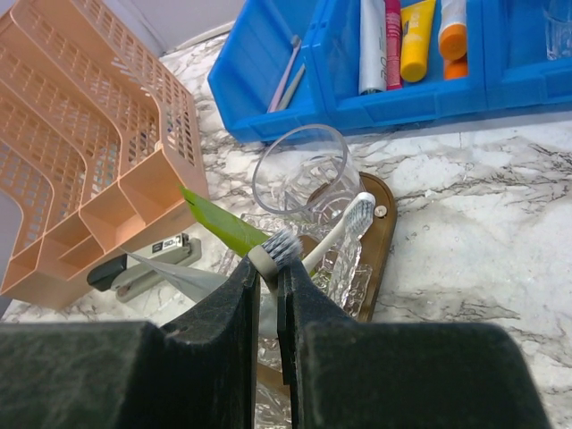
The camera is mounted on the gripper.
(1) I'd like the distance from the camera to the spot at <481, 191>. Give it in inches.
Solution: 12.2 inches
(2) Quick check: how far is the spot at <481, 191> from the spot at <242, 355> (inches)?
Solution: 11.6 inches
(3) Depth reading at the spot at <242, 355> (inches)?
Solution: 3.5 inches
(4) i need the depth for the spot at <60, 112>
Give it in inches.
Solution: 22.6 inches
(5) Distance of the spot at <41, 283> from the lens (inches)?
Solution: 19.8 inches
(6) Tell me the distance from the viewpoint to the spot at <260, 162>. Give it in inches.
Solution: 11.7 inches
(7) Judging from the image, how far is the spot at <260, 162> from the spot at <41, 283> (inches)?
Solution: 16.4 inches
(8) Of the spot at <420, 63> and the spot at <488, 206>, which sits deeper in the scene?
Solution: the spot at <420, 63>
